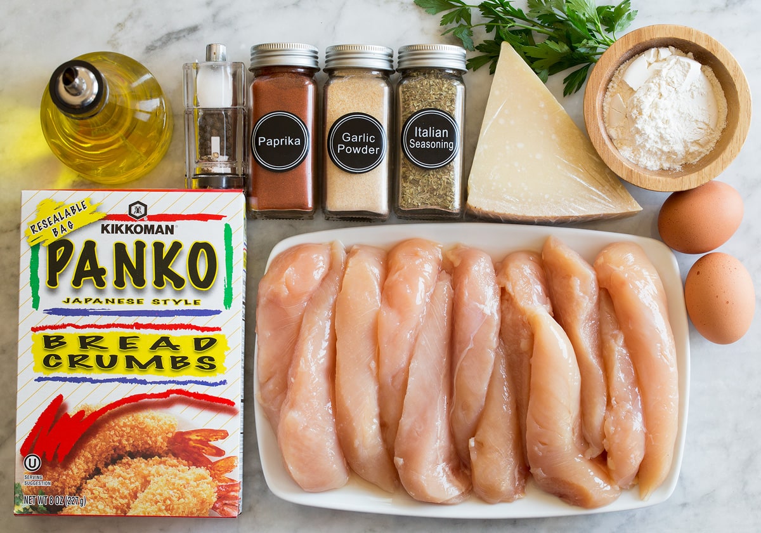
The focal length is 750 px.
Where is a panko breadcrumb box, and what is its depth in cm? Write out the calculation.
Location: (130, 354)
Opposite edges: (125, 514), (137, 191)
Size in the image = √((137 - 125)² + (514 - 191)²) = 323 px
Actual size ≈ 19.2 cm
Depth = focal length × actual size / size in the image = 750 × 19.2 / 323 = 44.6 cm
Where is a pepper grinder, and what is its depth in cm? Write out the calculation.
Location: (214, 122)
Opposite edges: (213, 43), (216, 188)
Size in the image = √((216 - 213)² + (188 - 43)²) = 145 px
Actual size ≈ 8.8 cm
Depth = focal length × actual size / size in the image = 750 × 8.8 / 145 = 45.5 cm
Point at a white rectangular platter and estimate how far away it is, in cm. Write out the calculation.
Location: (498, 250)
Opposite edges: (269, 487), (677, 268)
Size in the image = √((677 - 269)² + (487 - 268)²) = 463 px
Actual size ≈ 28.5 cm
Depth = focal length × actual size / size in the image = 750 × 28.5 / 463 = 46.2 cm
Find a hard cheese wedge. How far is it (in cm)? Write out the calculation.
Location: (537, 157)
Opposite edges: (490, 92), (585, 219)
Size in the image = √((585 - 490)² + (219 - 92)²) = 159 px
Actual size ≈ 9.8 cm
Depth = focal length × actual size / size in the image = 750 × 9.8 / 159 = 46.2 cm
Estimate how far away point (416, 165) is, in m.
0.450
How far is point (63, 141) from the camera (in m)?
0.452
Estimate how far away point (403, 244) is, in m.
0.462
